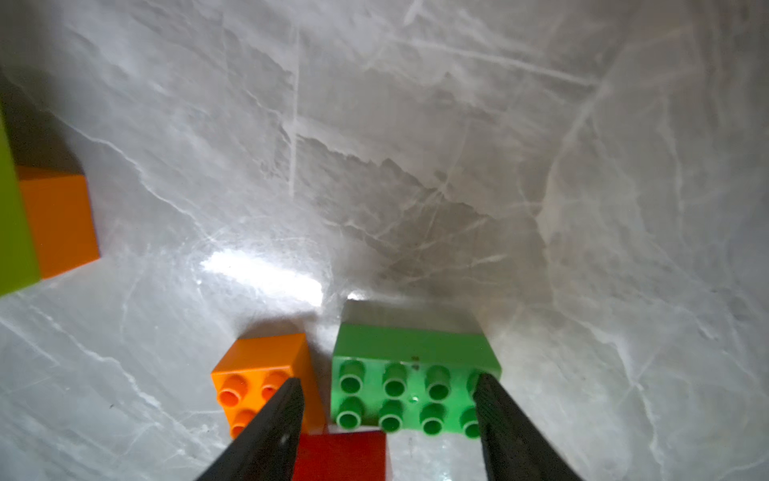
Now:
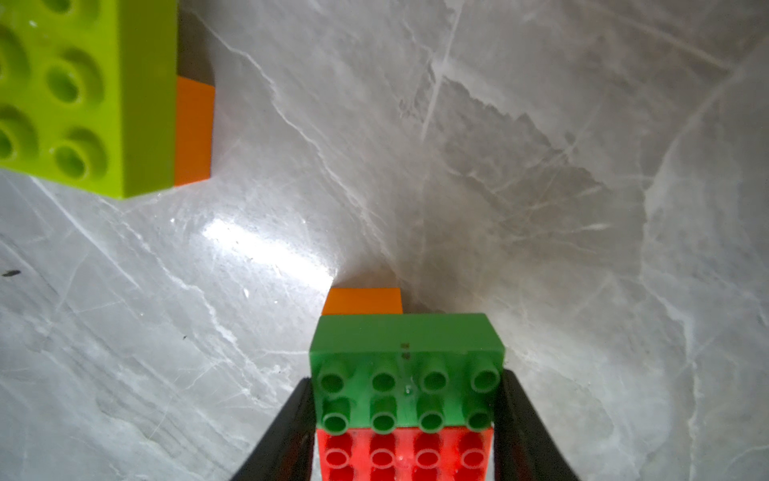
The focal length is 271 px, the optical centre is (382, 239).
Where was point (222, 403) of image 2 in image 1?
[161, 464]
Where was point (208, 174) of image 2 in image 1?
[98, 254]
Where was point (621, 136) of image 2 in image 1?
[494, 166]
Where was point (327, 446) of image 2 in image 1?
moved
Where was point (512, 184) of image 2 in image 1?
[393, 227]
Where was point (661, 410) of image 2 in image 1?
[616, 436]
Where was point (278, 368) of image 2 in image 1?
[206, 427]
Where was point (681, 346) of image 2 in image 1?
[619, 369]
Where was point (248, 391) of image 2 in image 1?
[183, 451]
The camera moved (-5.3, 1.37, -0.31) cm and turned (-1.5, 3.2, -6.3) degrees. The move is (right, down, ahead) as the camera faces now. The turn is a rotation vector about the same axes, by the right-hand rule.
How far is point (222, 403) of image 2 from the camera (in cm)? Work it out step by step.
Match in image 1: (161, 464)
Lens distortion: small, but non-square pixels can throw off triangulation
Estimated depth ≈ 14.4 cm
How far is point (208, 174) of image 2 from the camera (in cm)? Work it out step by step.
Match in image 1: (98, 254)
Lens distortion: small
Without the rotation = (98, 254) rotated by (1.5, -3.2, 6.3) degrees = (65, 214)
Parallax in x = 65 - 208 = -143 px
Pixels from centre = 65 - 382 = -317 px
Depth = (focal length * move right - pixels from centre * move ahead) / parallax = (271 * (-5.3) - (-317) * (-0.31)) / (-143) = (-1436.3 - 98.27) / (-143) = -1534.57 / (-143) = 10.7 cm
